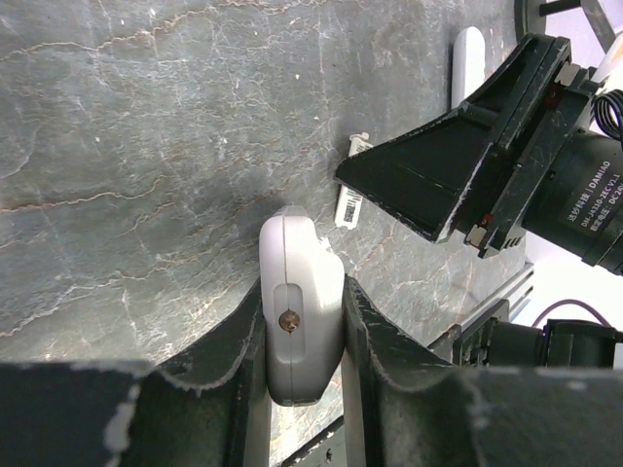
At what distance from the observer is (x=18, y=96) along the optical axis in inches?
5.09

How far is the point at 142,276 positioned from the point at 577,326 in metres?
0.460

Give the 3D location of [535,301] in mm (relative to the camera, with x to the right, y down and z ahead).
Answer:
(419, 126, 775)

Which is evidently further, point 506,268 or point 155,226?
point 506,268

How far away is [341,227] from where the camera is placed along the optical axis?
27.2 cm

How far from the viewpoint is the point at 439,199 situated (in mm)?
209

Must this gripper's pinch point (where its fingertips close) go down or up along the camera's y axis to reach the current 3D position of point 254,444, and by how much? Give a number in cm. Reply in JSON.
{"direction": "down", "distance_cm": 2.3}

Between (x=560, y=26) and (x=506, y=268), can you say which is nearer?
(x=506, y=268)

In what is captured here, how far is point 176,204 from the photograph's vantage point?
0.578ft

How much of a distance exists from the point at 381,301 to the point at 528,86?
18.9 centimetres

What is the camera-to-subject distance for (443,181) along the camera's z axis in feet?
0.686

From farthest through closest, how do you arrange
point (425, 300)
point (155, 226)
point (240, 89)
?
point (425, 300)
point (240, 89)
point (155, 226)

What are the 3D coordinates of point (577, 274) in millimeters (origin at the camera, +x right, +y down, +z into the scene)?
(467, 72, 726)

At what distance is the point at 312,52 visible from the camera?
237mm

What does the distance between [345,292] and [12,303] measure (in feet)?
0.346

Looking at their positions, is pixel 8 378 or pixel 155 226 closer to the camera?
pixel 8 378

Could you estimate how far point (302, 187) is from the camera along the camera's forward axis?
0.239m

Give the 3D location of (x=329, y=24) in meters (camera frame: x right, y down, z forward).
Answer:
(0.011, -0.124, 0.247)

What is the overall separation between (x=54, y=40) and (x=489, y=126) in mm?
177

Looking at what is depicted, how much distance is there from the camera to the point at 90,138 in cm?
14.7

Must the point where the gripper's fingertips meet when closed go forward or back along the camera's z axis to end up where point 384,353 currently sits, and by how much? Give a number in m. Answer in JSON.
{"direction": "back", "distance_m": 0.067}

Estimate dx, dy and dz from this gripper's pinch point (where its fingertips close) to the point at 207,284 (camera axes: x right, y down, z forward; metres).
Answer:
(-0.046, 0.004, 0.042)

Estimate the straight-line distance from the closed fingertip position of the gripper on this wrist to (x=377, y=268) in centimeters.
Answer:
17.2

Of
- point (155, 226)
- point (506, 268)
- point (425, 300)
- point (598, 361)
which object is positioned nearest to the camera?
point (155, 226)

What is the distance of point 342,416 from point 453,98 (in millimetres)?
295

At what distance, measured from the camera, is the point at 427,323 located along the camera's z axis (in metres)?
0.396

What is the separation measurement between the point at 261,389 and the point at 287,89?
0.170m
